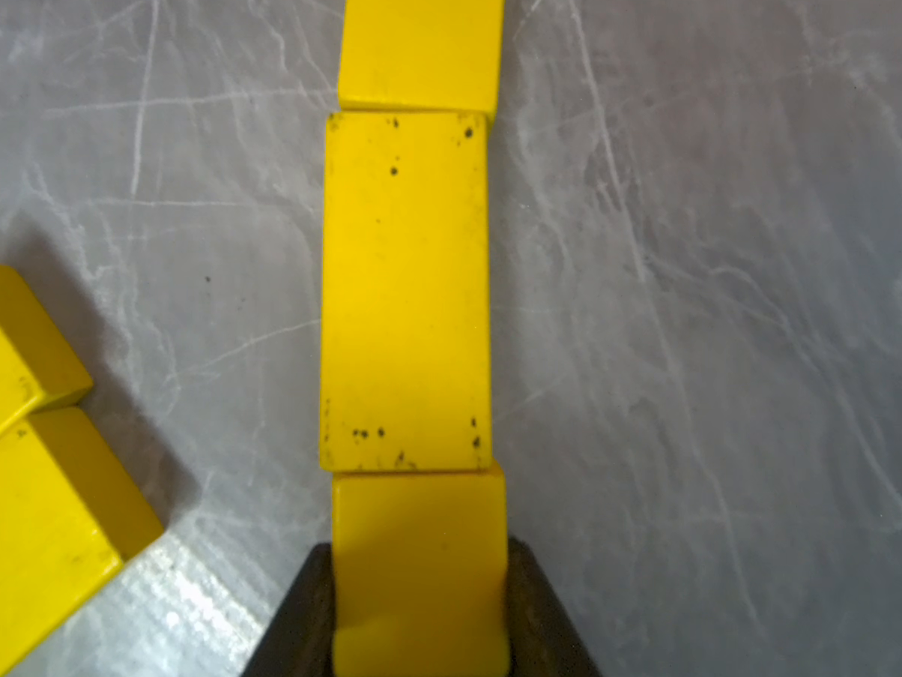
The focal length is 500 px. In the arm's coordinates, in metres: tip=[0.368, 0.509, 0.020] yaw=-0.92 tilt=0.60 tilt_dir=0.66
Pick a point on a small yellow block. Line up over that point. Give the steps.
Small yellow block: pixel (421, 531)
Going straight down, the gripper lands at: (426, 572)
Gap right in the picture ~ 0.000 m
Gap up in the picture ~ 0.010 m
Picture right, in the arm's axes = (cos(yaw), sin(yaw)) = (cos(-0.92), sin(-0.92)) = (0.606, -0.796)
Picture up, in the arm's axes = (-sin(yaw), cos(yaw)) = (0.796, 0.606)
Move = gap right * picture right + gap up * picture up = 0.000 * (0.606, -0.796) + 0.010 * (0.796, 0.606) = (0.008, 0.006) m
New position = tip + move = (0.368, 0.509) + (0.008, 0.006) = (0.376, 0.515) m
Distance to move = sqrt(0.008**2 + 0.006**2) = 0.010 m
Lined up already (within 0.02 m)? 0.010 < 0.02, so yes
